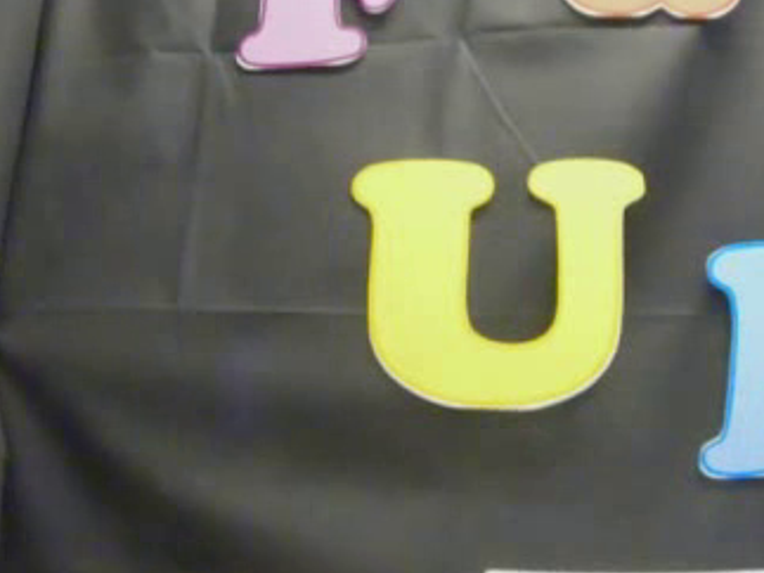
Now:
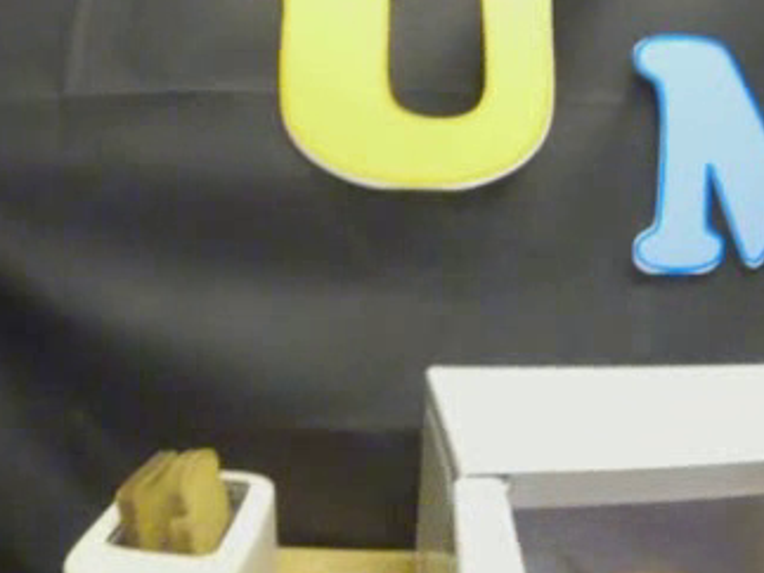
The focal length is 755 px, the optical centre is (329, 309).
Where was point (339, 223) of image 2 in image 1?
[426, 430]
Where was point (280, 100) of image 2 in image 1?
[368, 325]
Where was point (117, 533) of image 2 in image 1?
out of view
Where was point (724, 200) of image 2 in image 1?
out of view
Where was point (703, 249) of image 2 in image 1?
out of view
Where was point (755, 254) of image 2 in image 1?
out of view
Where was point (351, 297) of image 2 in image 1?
[429, 499]
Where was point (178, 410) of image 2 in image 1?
out of view
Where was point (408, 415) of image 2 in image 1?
out of view
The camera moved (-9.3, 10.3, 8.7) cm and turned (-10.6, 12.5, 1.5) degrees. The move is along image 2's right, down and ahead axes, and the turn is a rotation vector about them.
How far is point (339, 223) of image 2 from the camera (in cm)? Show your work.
Match in image 1: (426, 430)
Lens distortion: too large to triangulate
Depth ~ 79.2 cm
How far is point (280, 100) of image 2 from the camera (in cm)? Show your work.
Match in image 1: (368, 325)
Lens distortion: too large to triangulate
Depth ~ 77.9 cm
